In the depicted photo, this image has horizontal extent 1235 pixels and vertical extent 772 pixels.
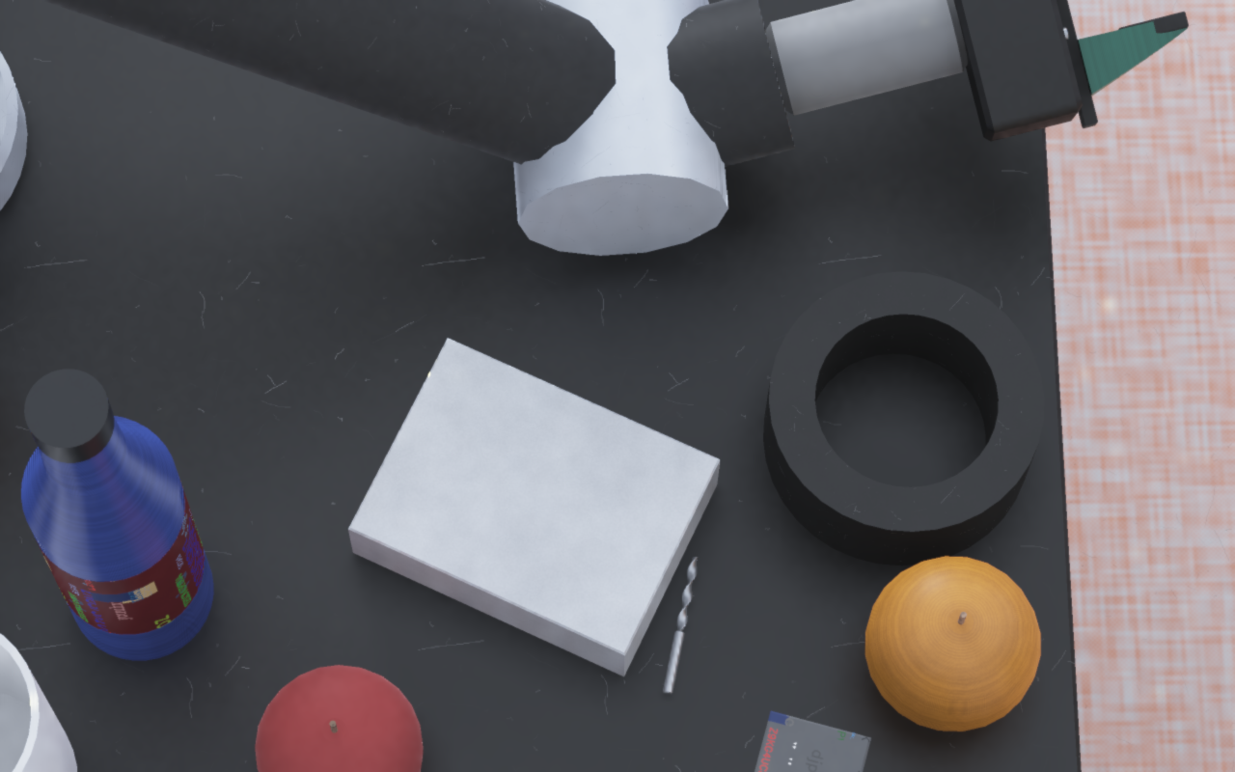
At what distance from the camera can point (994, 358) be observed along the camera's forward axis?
4.777ft

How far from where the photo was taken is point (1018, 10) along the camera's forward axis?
56.70 inches

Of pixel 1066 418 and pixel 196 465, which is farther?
pixel 1066 418

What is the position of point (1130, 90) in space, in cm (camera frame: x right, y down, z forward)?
(34.4, -19.8, 234.8)

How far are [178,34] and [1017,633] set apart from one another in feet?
1.34

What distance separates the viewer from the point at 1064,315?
2293 millimetres

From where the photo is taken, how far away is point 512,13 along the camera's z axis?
55.58 inches

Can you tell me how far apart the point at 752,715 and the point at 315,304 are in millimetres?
260

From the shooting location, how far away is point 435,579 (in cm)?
145.2

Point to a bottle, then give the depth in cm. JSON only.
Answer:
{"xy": [113, 521], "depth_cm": 131.0}

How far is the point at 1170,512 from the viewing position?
2.25 m

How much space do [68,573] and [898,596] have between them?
331 mm

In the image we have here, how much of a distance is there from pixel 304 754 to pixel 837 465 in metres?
0.25

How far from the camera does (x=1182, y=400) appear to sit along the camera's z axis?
2.27 meters

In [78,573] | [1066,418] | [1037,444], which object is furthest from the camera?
[1066,418]

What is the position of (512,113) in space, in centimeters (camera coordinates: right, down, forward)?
(-4.2, -11.0, 141.8)

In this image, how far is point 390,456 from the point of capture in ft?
4.77

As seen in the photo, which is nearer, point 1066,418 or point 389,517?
point 389,517
